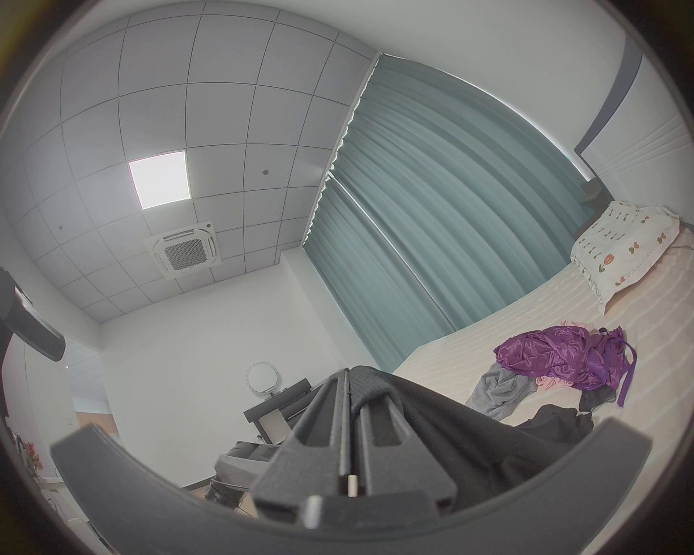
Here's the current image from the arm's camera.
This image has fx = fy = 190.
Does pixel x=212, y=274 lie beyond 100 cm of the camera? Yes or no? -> yes
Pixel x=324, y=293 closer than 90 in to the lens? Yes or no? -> no
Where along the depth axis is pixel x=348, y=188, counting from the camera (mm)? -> 2284
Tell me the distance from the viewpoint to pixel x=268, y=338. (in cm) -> 287
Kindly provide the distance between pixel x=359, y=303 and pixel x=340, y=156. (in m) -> 2.10
